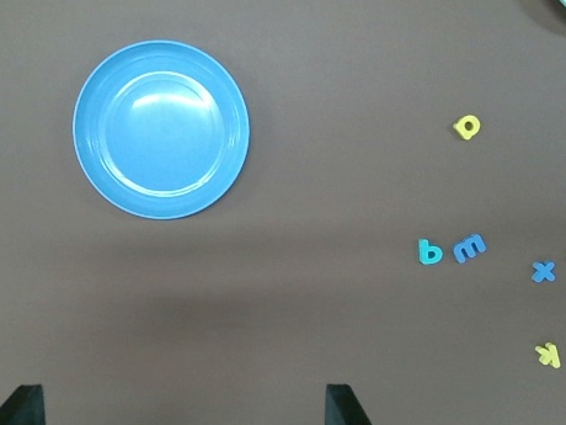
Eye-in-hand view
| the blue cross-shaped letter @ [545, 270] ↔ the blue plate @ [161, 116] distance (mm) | 504 |
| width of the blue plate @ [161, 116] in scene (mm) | 197 |
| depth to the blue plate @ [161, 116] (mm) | 549 |
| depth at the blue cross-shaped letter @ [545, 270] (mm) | 583 |
